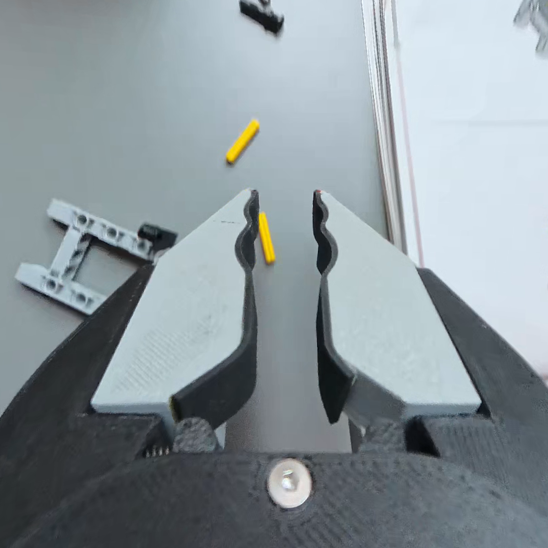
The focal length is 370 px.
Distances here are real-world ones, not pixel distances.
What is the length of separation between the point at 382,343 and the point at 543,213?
145mm

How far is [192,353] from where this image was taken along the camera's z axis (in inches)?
2.97

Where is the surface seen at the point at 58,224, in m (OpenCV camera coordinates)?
(-0.104, -0.026, 0.181)

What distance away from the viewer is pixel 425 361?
0.073 meters

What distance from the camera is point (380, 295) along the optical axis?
87 millimetres

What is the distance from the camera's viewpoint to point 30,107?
0.587 ft

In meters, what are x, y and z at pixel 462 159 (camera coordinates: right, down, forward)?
(0.090, -0.055, 0.167)

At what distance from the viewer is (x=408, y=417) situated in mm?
65

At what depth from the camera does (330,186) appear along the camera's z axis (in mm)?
177

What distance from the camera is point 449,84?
0.168 metres

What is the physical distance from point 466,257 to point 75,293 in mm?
178

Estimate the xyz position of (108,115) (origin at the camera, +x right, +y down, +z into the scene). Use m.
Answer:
(-0.082, -0.080, 0.178)

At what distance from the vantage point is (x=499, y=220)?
0.167 m

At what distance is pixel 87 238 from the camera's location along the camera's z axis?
0.580ft
